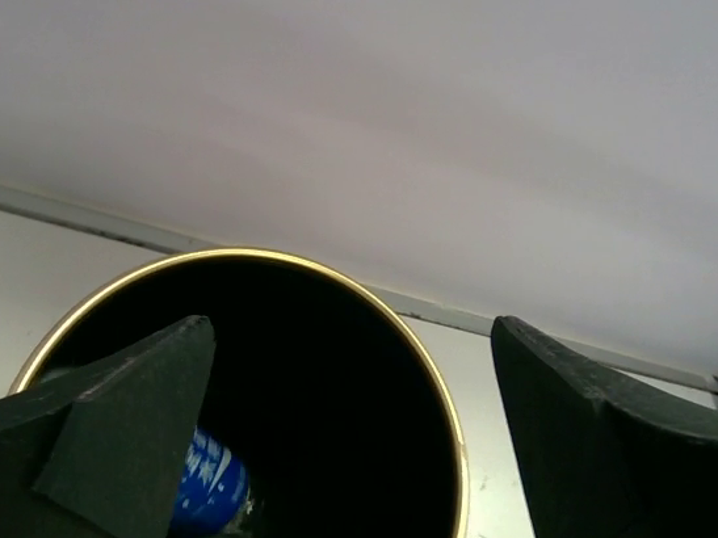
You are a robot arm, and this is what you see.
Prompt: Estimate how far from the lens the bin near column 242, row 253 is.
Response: ~292 mm

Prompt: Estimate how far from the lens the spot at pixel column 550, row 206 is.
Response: ~523 mm

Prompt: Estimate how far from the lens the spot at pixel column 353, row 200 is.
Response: ~532 mm

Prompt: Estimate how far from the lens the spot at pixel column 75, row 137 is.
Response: ~480 mm

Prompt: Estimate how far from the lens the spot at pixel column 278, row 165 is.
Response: ~499 mm

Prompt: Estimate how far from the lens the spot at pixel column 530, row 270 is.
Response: ~616 mm

